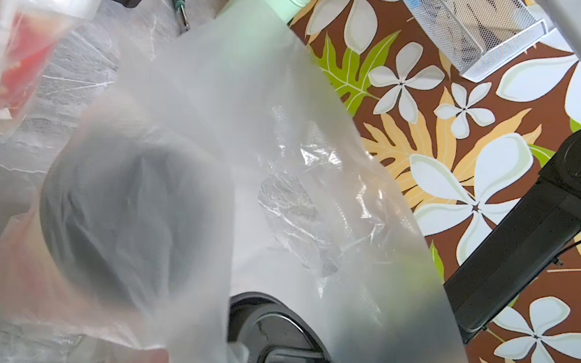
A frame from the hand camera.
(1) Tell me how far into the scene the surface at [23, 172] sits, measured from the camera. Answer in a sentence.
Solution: It's roughly 10.5 inches from the lens.
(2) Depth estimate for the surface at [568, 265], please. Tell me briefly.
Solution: Looks like 26.2 inches.
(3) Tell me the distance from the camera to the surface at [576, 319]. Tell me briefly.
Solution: 26.2 inches from the camera.
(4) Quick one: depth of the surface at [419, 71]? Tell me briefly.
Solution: Roughly 29.7 inches from the viewpoint.
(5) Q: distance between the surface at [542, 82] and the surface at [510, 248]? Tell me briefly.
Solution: Straight line: 15.0 inches.
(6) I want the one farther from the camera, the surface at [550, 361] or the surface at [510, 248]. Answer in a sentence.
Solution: It's the surface at [550, 361].
